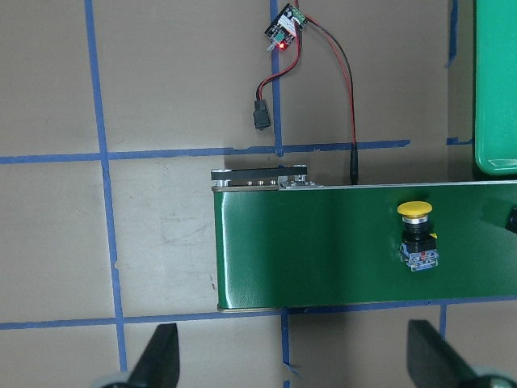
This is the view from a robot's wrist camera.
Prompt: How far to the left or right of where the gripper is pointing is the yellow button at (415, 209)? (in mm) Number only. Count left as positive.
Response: -173

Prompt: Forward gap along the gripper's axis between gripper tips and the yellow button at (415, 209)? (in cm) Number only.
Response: 29.8

